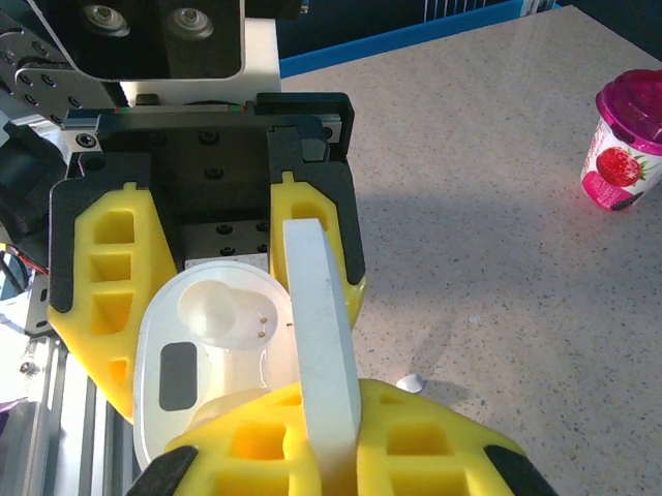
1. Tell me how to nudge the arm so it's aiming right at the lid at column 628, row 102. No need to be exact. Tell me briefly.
Adjust 10 inches to the right and 1 inch up.
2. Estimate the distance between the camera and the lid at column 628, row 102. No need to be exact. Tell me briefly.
That's 14 inches.
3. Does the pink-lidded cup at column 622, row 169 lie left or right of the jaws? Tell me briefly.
That's right.
